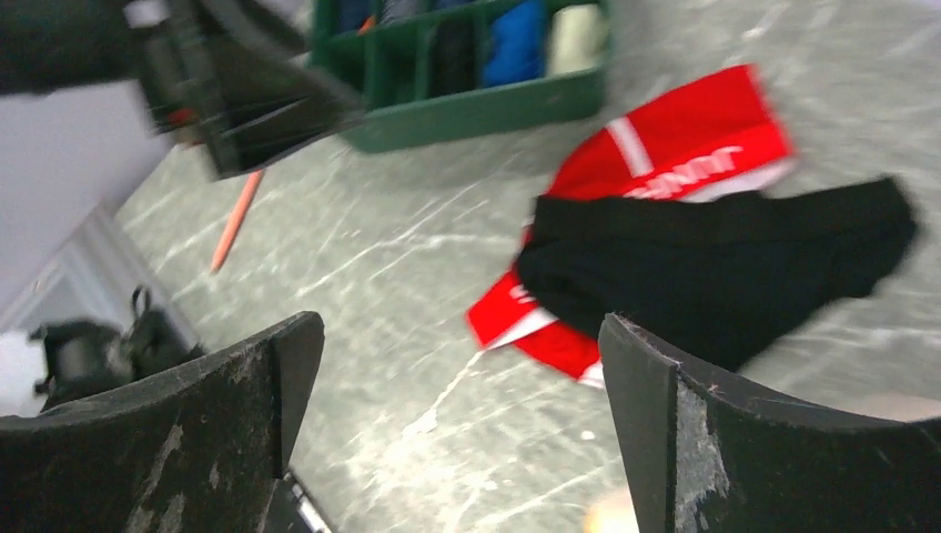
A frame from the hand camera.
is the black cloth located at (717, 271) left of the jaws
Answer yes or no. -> no
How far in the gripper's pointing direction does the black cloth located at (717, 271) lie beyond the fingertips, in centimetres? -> 15.7 centimetres
